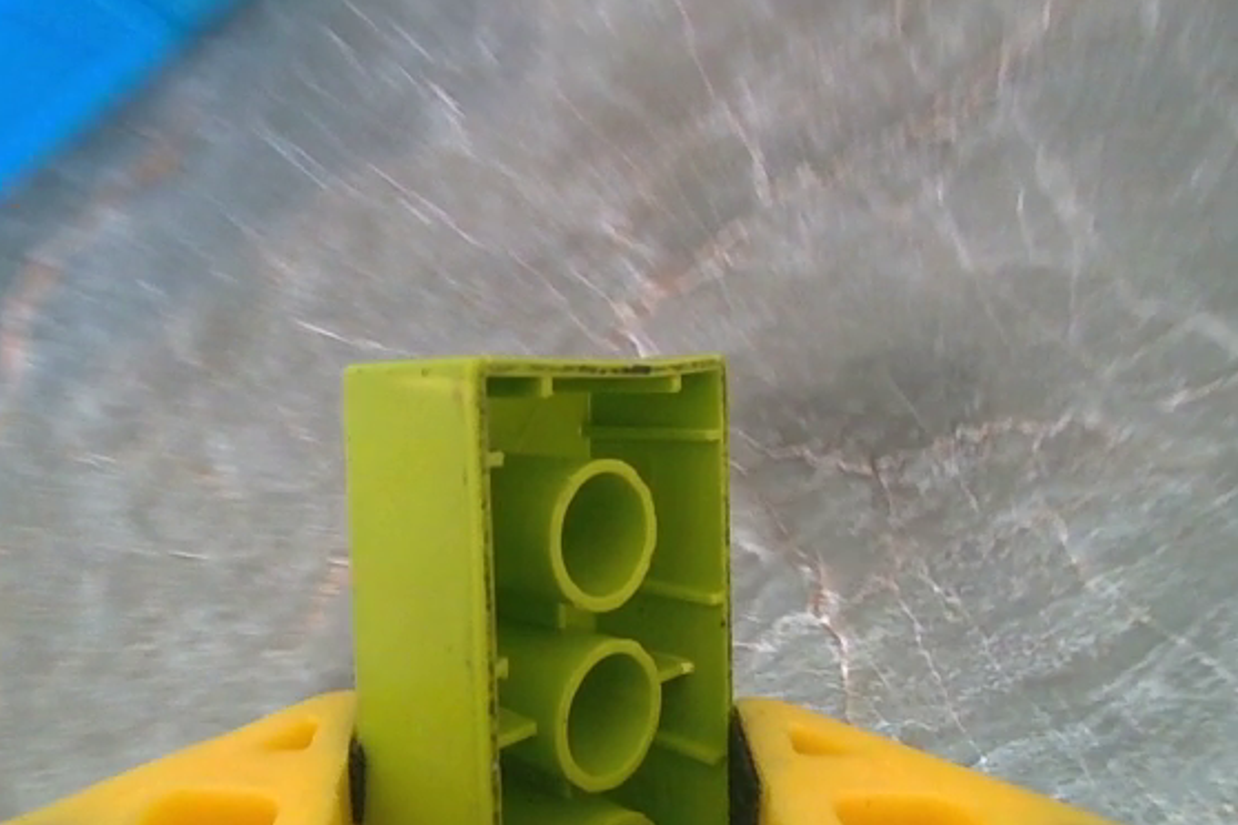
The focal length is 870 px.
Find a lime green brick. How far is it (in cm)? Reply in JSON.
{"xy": [540, 497], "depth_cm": 7.9}
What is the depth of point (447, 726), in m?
0.071
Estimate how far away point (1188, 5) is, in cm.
12.7
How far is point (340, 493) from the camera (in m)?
0.178
